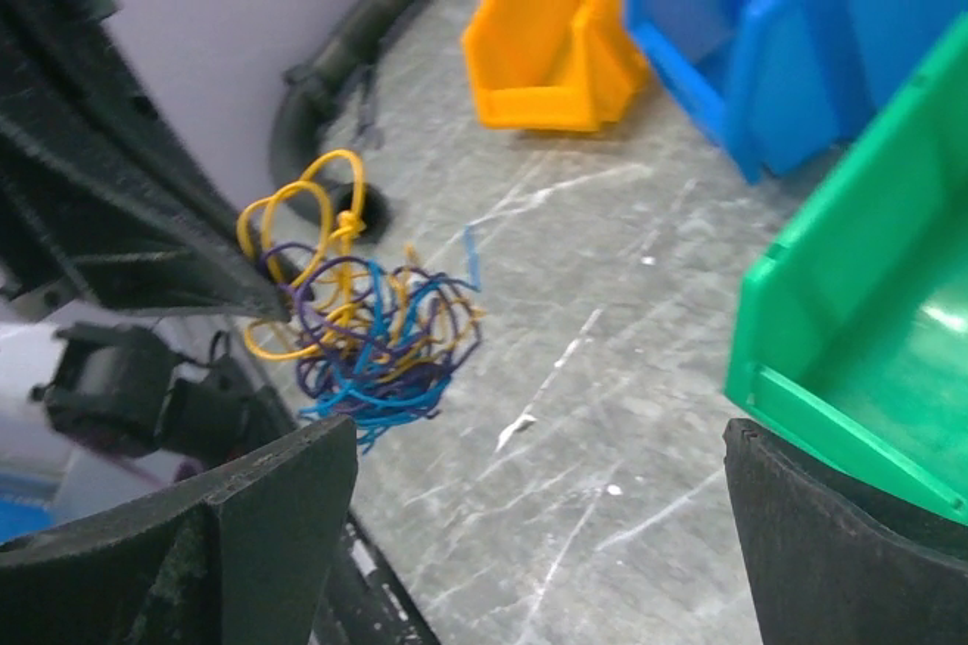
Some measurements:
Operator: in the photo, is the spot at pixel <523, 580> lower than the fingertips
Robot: Yep.
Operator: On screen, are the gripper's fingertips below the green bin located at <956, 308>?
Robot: Yep.
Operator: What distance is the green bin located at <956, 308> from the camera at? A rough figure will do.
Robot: ~286 mm.
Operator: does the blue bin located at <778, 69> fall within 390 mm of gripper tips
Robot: Yep.
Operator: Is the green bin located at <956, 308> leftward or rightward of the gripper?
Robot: Right.
